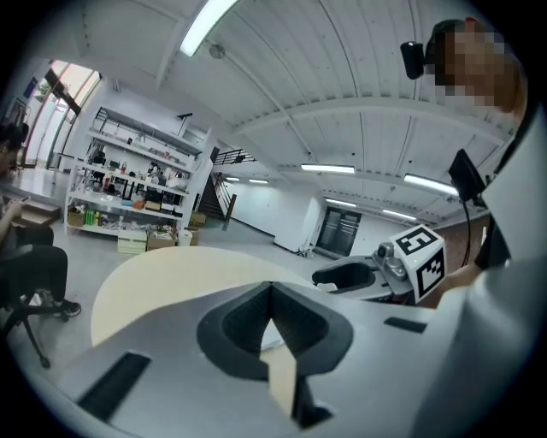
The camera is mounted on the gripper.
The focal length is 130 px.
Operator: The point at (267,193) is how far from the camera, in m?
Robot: 5.64 meters.
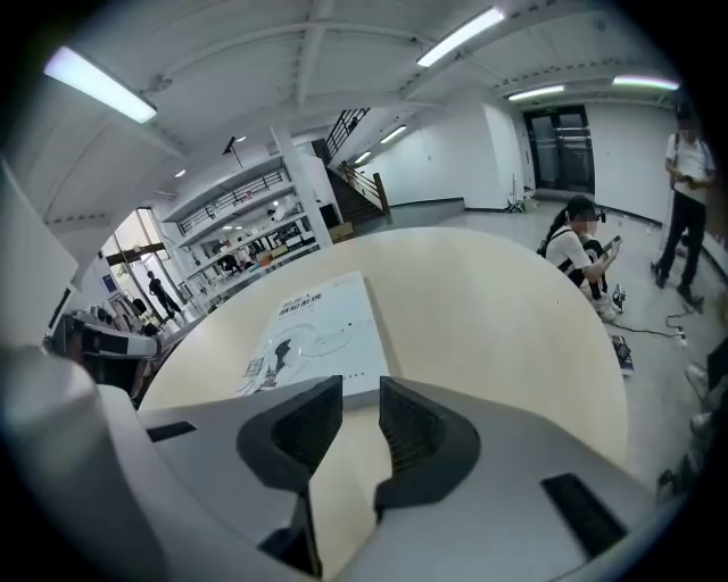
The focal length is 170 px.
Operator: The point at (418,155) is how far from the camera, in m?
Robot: 3.90 meters.
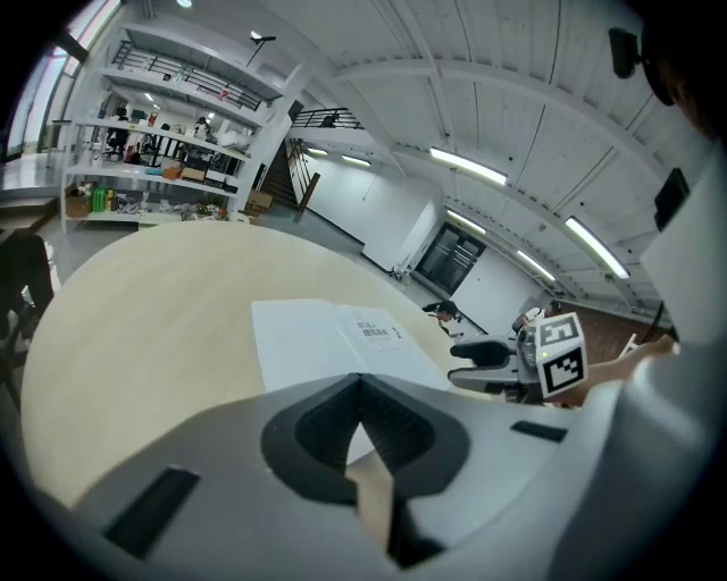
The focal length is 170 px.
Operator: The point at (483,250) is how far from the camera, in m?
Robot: 4.88 meters.
